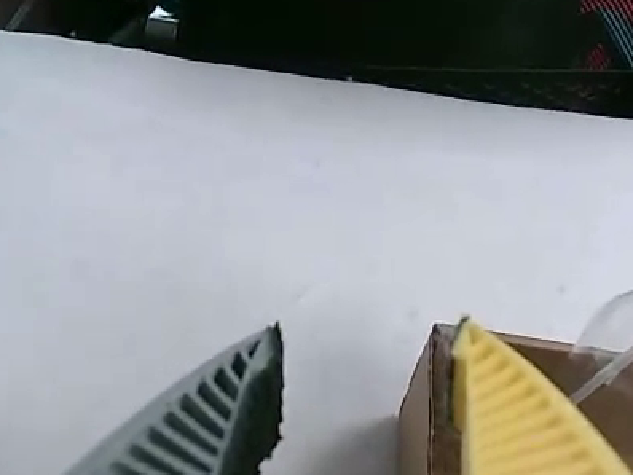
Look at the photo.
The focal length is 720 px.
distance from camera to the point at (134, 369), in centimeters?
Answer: 23 centimeters
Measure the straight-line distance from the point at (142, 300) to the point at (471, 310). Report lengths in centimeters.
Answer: 12 centimeters
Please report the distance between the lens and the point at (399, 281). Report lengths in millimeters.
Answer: 272 millimeters
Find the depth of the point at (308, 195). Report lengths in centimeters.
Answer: 29 centimeters
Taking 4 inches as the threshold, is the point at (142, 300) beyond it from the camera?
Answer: Yes
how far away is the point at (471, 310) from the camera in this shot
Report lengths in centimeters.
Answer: 27 centimeters
